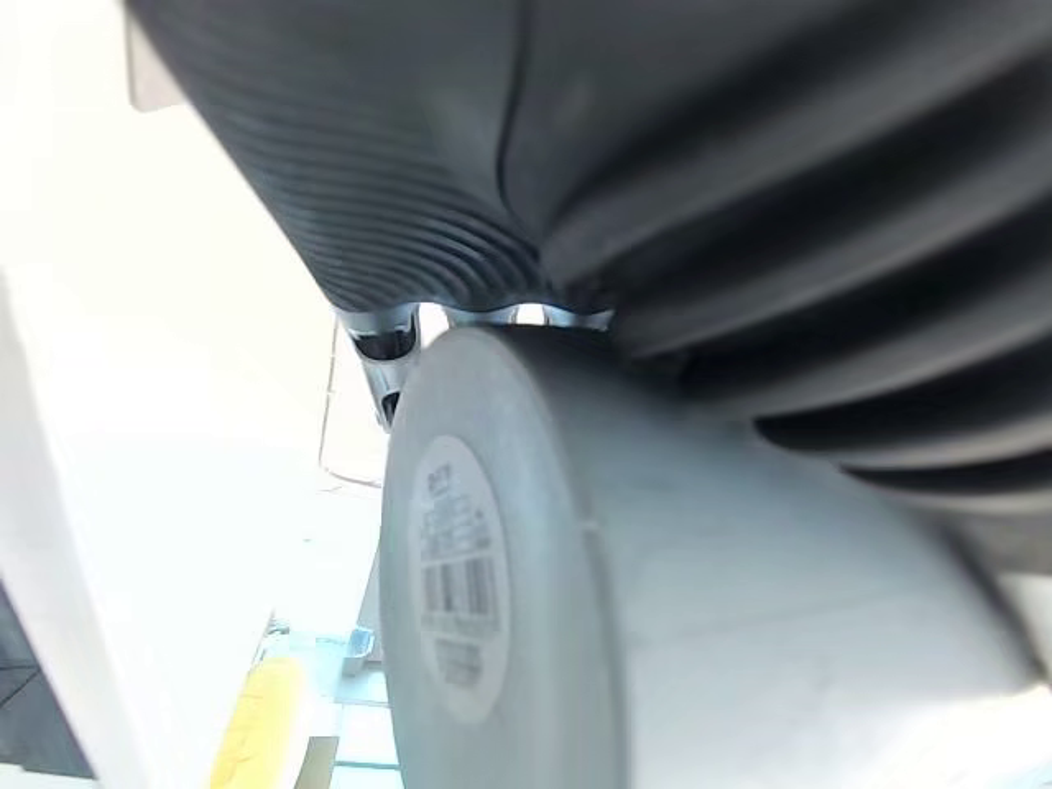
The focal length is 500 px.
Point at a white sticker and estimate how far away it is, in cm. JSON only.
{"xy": [457, 558], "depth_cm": 8.1}
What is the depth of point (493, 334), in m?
0.072
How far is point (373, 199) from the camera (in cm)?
7.0
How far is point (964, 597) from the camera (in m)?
0.064
